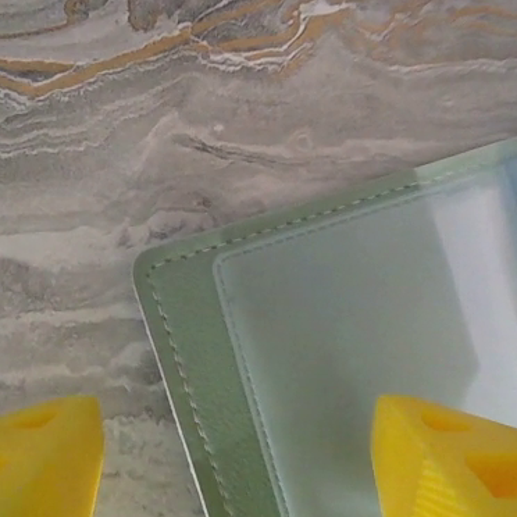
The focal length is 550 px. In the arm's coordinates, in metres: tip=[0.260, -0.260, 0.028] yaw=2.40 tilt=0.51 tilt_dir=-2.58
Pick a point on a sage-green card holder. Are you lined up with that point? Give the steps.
Sage-green card holder: pixel (487, 281)
Spot straight below the gripper: (226, 401)
Error right in the picture: about 0.055 m
Error up in the picture: about 0.023 m
Picture right, in the arm's axes = (cos(yaw), sin(yaw)) = (cos(2.40), sin(2.40)) = (-0.737, 0.675)
Picture up, in the arm's axes = (-sin(yaw), cos(yaw)) = (-0.675, -0.737)
Move = error right * picture right + error up * picture up = 0.055 * (-0.737, 0.675) + 0.023 * (-0.675, -0.737) = (-0.056, 0.020) m
Goal = tip + move = (0.260, -0.260) + (-0.056, 0.020) = (0.204, -0.240) m
Length of the move = sqrt((-0.056)^2 + 0.020^2) = 0.059 m
Lined up (within 0.02 m)? 0.059 >= 0.02, so no
